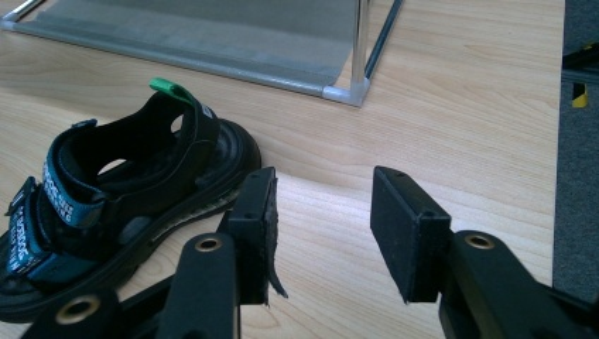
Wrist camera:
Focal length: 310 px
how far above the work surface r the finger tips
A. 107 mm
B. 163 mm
A
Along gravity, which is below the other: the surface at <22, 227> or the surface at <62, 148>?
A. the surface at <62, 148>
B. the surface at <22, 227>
B
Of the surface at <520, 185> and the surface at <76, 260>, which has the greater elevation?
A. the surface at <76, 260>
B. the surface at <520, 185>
A
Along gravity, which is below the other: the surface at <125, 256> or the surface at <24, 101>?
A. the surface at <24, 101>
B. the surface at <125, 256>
A
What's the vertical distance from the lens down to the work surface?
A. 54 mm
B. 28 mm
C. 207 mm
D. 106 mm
C
